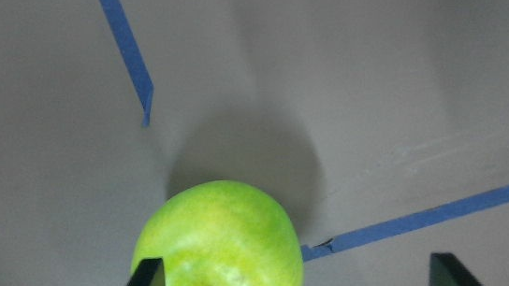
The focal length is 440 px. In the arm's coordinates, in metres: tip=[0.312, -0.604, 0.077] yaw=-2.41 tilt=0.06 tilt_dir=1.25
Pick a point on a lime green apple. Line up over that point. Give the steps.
Lime green apple: at (224, 236)
Spot straight below the gripper: (292, 218)
Error right in the picture ≈ -0.029 m
Error up in the picture ≈ 0.001 m
Picture right, in the arm's axes = (cos(yaw), sin(yaw)) = (cos(-2.41), sin(-2.41)) = (-0.744, -0.668)
Picture up, in the arm's axes = (-sin(yaw), cos(yaw)) = (0.668, -0.744)
Move = error right × picture right + error up × picture up = -0.029 × (-0.744, -0.668) + 0.001 × (0.668, -0.744) = (0.022, 0.019) m
Goal = tip + move = (0.312, -0.604) + (0.022, 0.019) = (0.334, -0.585) m
Length of the move = √(0.022² + 0.019²) = 0.029 m
Lined up to begin with (within 0.02 m)? 0.029 ≥ 0.02, so no
